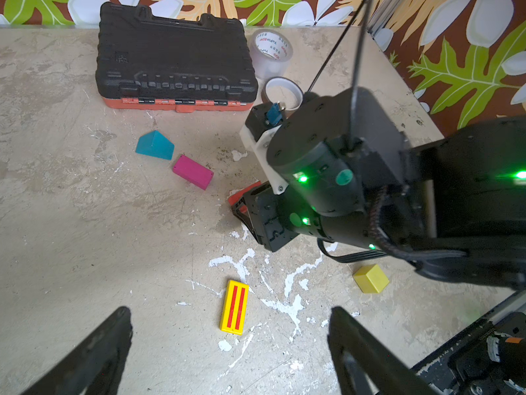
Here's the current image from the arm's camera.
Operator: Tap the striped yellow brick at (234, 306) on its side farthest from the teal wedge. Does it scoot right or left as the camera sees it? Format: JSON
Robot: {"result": "left"}
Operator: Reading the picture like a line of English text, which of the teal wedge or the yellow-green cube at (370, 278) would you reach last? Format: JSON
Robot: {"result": "the yellow-green cube"}
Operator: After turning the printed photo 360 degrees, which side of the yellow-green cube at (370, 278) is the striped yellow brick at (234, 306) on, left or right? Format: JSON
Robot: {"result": "left"}
